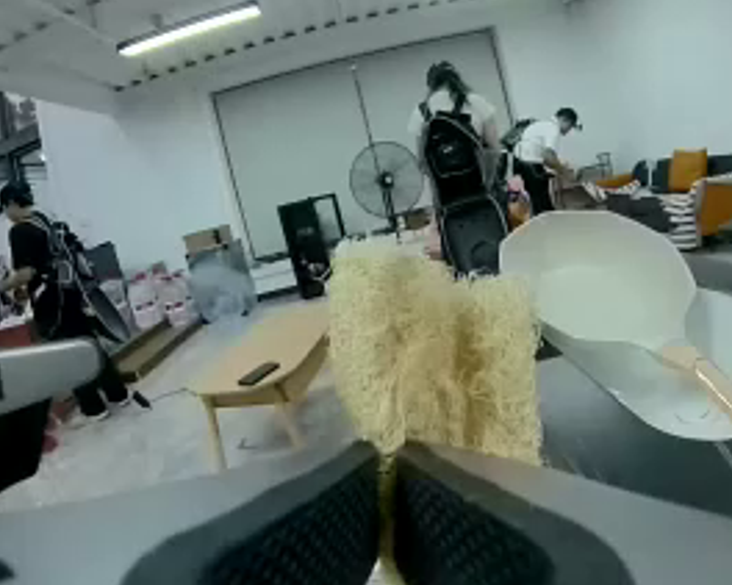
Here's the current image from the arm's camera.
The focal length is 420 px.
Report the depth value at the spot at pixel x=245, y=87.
4.61 meters
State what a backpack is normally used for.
A backpack is used for carrying belongings on a person's back.
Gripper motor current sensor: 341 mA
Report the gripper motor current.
341 mA
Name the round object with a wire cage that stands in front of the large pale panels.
It is a large standing fan.
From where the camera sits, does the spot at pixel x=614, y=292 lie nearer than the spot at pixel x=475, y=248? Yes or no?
yes
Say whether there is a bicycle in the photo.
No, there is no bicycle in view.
